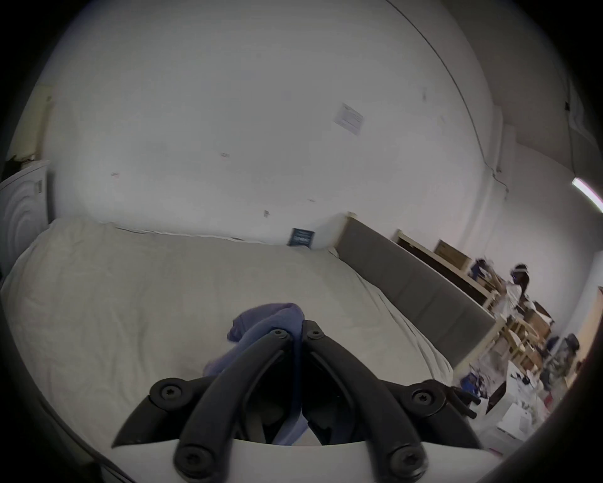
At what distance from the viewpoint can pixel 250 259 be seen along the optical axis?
872 millimetres

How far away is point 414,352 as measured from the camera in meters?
0.566

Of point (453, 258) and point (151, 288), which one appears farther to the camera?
point (453, 258)

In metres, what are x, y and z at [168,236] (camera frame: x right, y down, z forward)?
(-0.694, -0.031, 0.767)

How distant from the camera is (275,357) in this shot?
2.73 inches

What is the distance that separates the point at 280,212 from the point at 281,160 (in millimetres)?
323

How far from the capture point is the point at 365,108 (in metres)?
0.978

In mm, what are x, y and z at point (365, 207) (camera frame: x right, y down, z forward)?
(528, -288, 1402)

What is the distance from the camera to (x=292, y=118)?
0.862 m

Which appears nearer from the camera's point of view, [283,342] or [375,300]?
[283,342]

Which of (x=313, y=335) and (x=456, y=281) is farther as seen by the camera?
(x=456, y=281)

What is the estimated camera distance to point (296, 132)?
916mm

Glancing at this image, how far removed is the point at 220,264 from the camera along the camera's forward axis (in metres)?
0.733

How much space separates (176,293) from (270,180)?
0.773 meters

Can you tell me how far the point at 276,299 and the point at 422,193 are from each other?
192.0cm

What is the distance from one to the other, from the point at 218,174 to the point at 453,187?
2.971 metres

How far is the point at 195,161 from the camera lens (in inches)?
30.11
